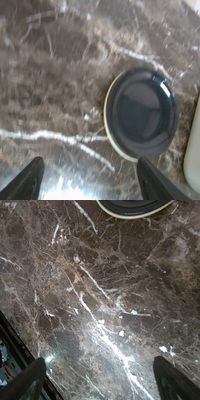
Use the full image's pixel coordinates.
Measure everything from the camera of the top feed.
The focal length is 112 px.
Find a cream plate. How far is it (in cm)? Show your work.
Pixel: (106, 107)
Opposite edges: (131, 69), (150, 158)
Apparent size = √((150 − 131)² + (158 − 69)²) = 91 px
True size ≈ 14.5 cm
Depth = focal length × true size ÷ apparent size = 112 × 14.5 ÷ 91 = 17.8 cm
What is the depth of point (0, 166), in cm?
14.2
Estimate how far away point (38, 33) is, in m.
0.167
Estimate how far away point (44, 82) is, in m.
0.165
